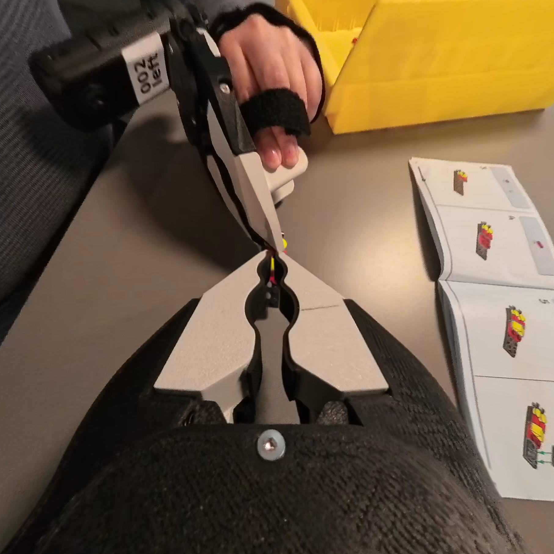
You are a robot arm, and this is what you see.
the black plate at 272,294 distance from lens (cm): 18.3
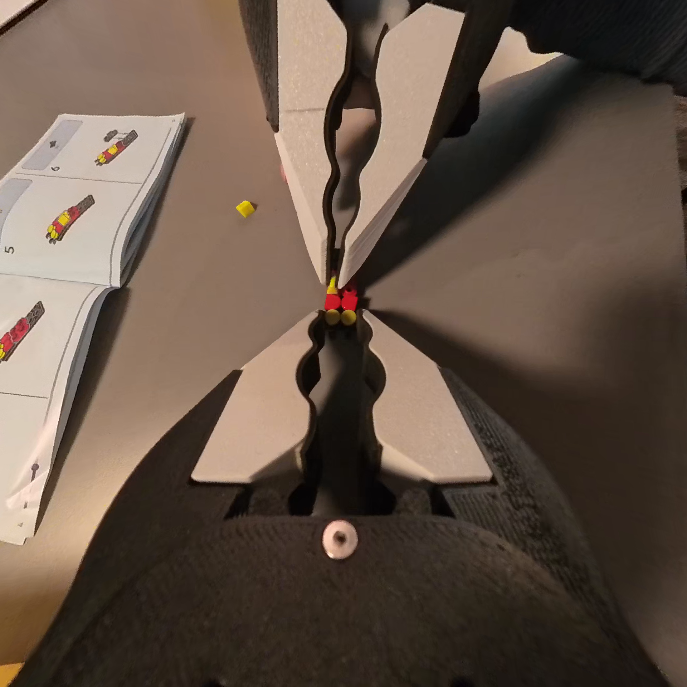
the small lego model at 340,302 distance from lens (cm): 14.7
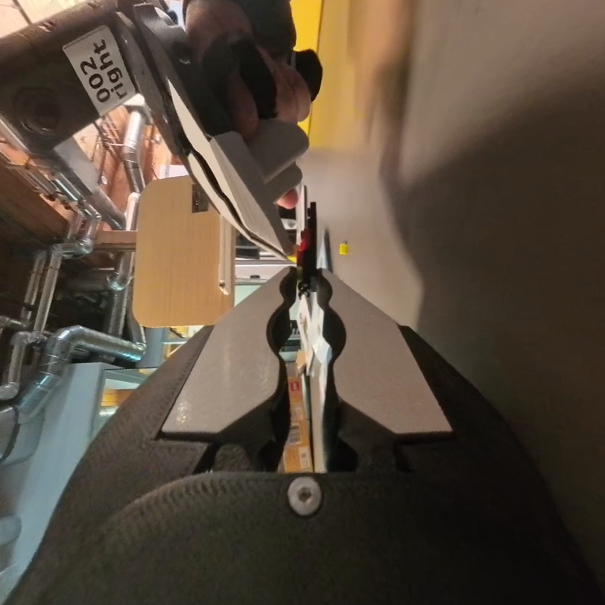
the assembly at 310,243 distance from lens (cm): 14.7
